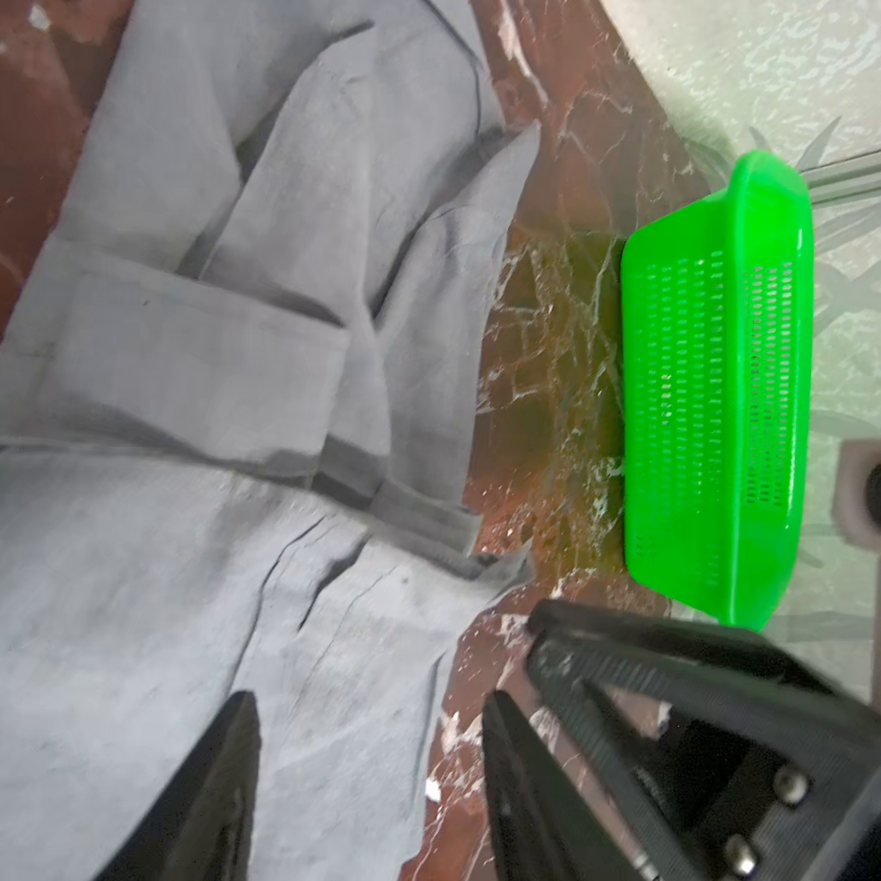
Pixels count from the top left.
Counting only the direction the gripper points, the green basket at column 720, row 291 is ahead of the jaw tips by twelve inches.
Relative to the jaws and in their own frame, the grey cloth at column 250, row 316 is two inches to the left, two inches up and four inches forward.
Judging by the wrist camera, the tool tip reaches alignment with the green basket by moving up.
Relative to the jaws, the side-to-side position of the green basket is ten inches to the right.
